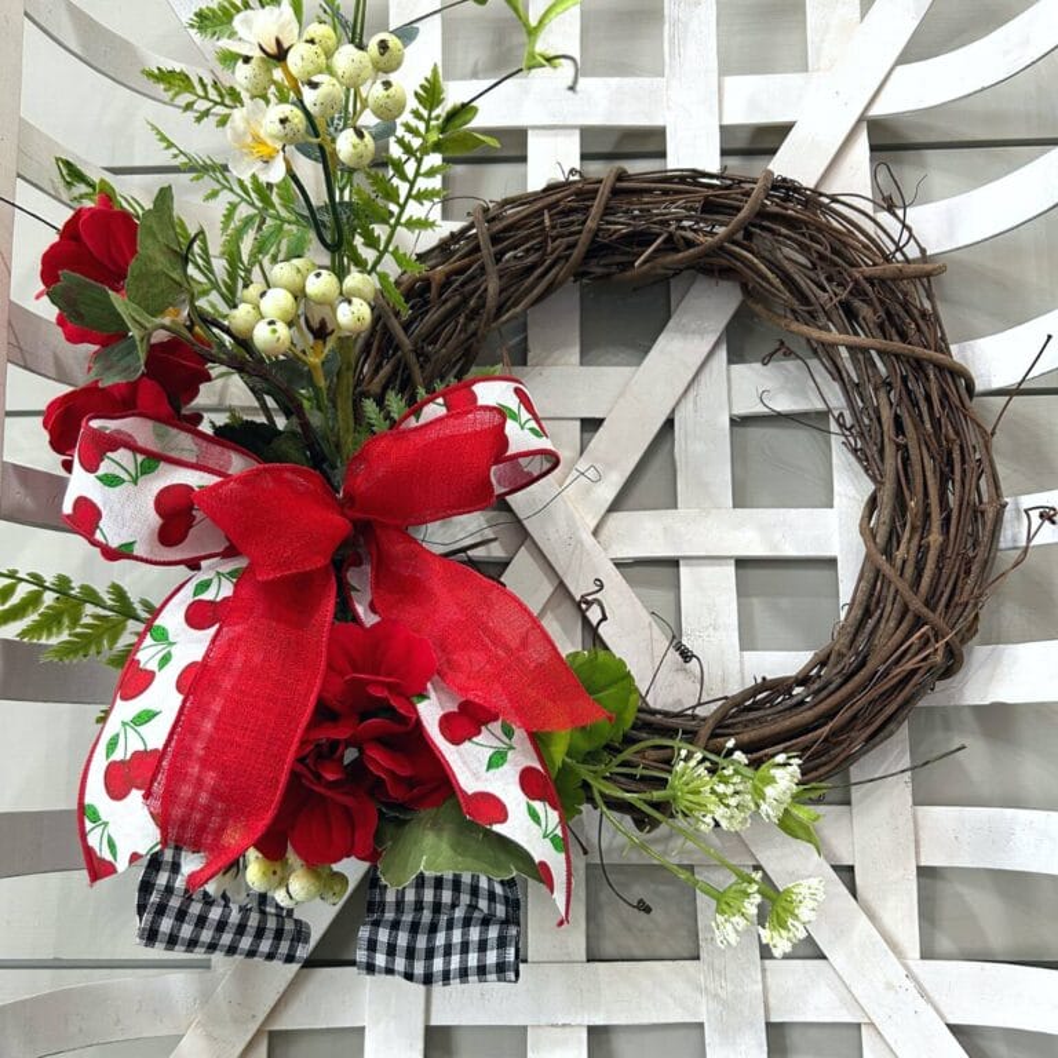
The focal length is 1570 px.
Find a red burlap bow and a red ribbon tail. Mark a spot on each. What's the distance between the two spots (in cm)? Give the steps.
Red burlap bow: pixel (298, 620), depth ≈ 80.2 cm
Red ribbon tail: pixel (243, 718), depth ≈ 77.1 cm
Offset across the image ≈ 5.1 cm
Depth offset = 80.2 − 77.1 = 3.1 cm
Total distance = √(offset across the image² + depth offset²) = √(5.1² + 3.1²) = 6.0 cm
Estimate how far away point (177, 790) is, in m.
0.76
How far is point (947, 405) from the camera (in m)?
0.94
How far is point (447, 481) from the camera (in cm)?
81.0
